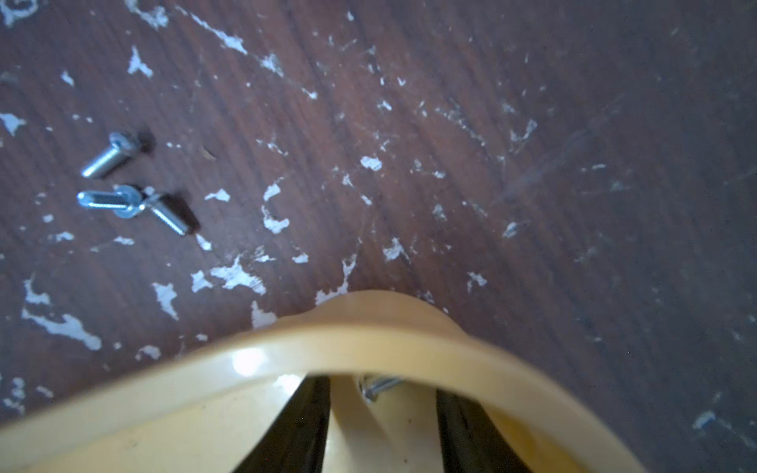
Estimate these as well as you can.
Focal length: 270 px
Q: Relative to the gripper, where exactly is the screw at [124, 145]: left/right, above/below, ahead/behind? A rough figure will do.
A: The end effector reaches the screw at [124, 145] with its fingertips after moving 0.09 metres left, 0.07 metres up and 0.04 metres forward.
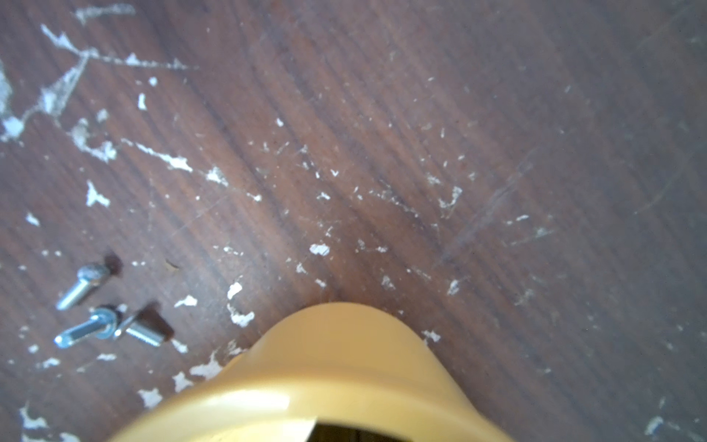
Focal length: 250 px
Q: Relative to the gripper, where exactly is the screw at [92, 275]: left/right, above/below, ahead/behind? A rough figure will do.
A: The end effector reaches the screw at [92, 275] with its fingertips after moving 0.10 metres left, 0.03 metres up and 0.01 metres forward.
